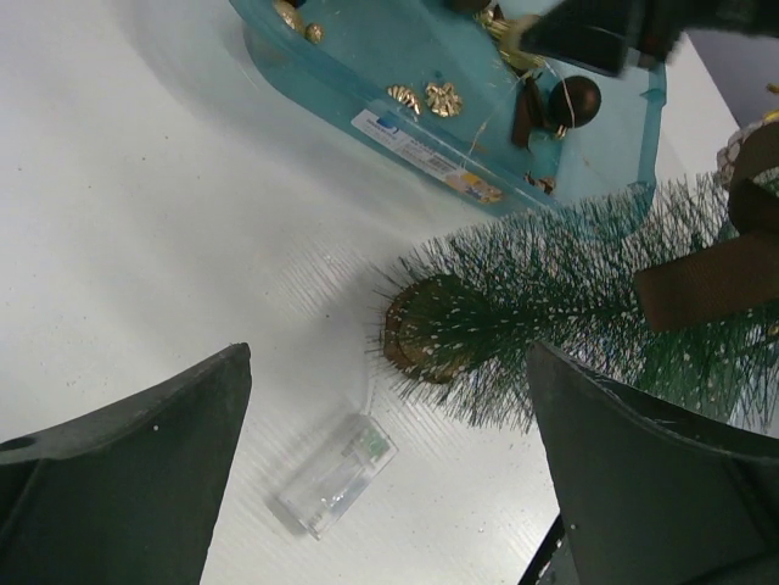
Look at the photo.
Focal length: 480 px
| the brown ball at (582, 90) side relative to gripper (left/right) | right |
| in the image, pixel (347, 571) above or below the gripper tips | below |
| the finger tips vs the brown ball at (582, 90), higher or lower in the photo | lower |
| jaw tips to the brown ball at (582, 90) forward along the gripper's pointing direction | 34.0 centimetres |
